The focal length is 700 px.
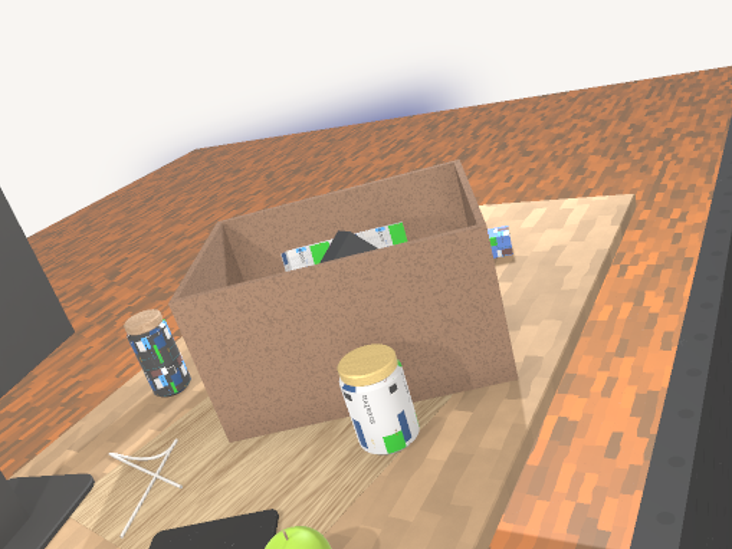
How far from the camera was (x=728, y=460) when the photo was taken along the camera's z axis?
0.522m

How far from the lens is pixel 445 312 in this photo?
0.871 meters

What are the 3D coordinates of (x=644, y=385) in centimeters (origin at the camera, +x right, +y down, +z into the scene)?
(74.8, 29.9, 186.2)

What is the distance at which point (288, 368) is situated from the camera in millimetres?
907

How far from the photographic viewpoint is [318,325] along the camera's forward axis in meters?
0.881

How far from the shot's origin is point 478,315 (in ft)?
2.861

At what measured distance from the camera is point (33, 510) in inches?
36.09

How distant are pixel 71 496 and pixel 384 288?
1.645 feet

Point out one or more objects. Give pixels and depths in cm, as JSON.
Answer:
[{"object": "phone", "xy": [212, 545], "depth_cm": 76.7}]

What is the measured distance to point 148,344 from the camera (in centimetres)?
107.8

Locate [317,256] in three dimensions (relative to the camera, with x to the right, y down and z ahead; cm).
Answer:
(-7.1, -2.5, 103.1)

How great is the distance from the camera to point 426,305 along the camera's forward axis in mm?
867
